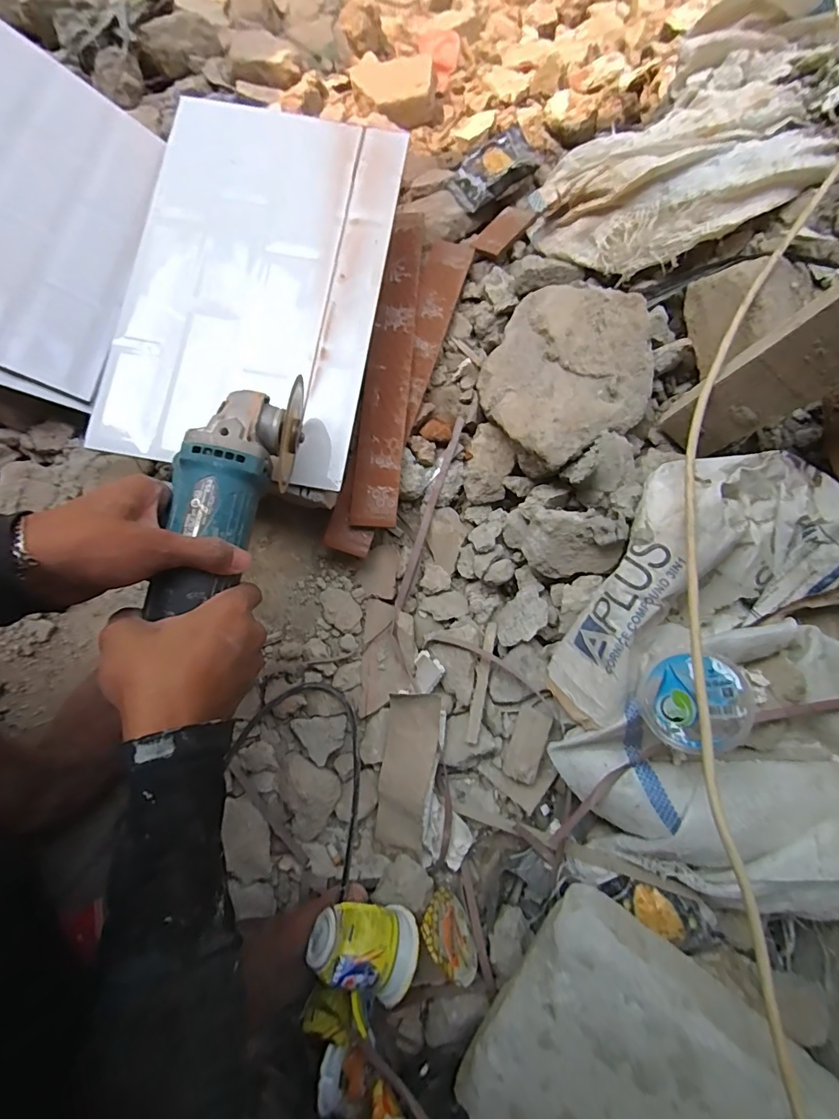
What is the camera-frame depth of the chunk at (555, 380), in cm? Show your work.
Opposite edges: (552, 286), (552, 475)
Physical span across the line of sight ≈ 20.0 cm
Span in the image = 475 − 286 = 189 px
Focal length ≈ 470 px
Depth = focal length × physical span ÷ span in the image = 470 × 20.0 ÷ 189 = 49.7 cm
